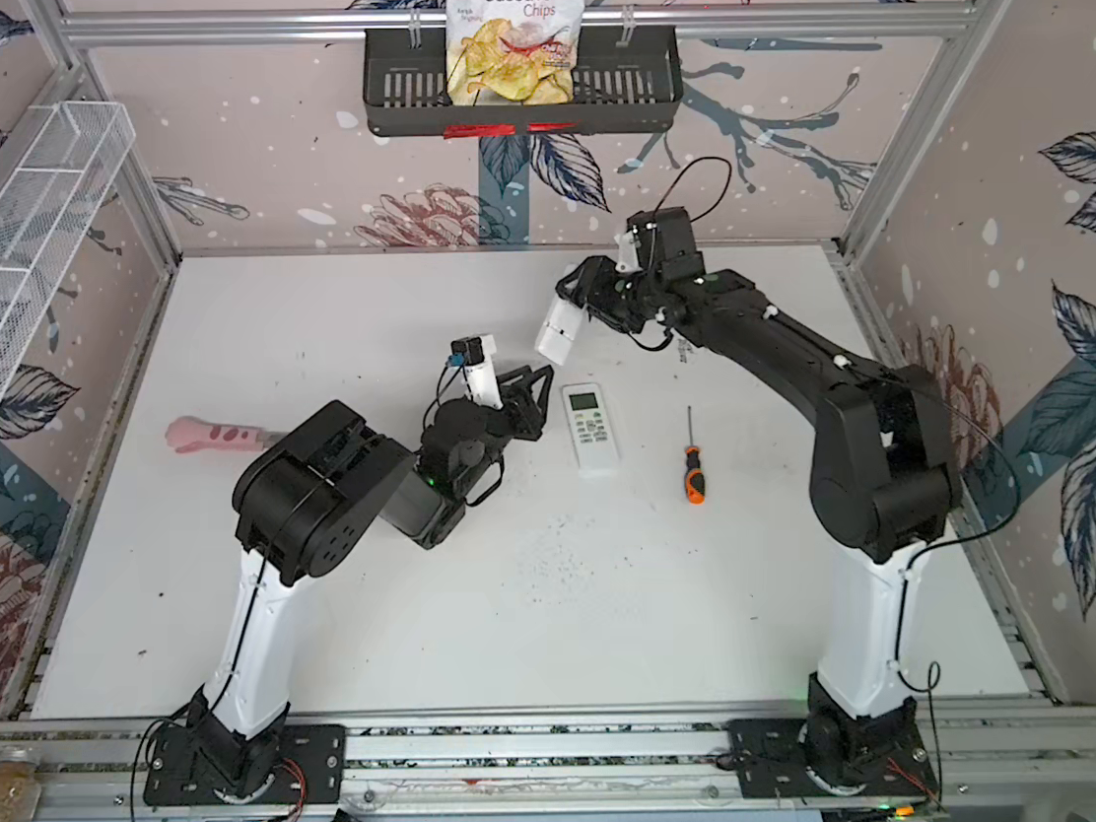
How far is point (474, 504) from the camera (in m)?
0.869
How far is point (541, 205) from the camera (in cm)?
122.1
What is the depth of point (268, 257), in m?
1.255
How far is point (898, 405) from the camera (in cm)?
57.9
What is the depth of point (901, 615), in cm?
59.0
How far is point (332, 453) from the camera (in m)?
0.632
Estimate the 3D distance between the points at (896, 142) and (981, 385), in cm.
39.1
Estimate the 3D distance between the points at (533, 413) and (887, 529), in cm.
41.5
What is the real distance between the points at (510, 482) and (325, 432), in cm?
41.2
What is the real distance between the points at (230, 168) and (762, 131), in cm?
84.4
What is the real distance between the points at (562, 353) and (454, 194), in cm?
38.1
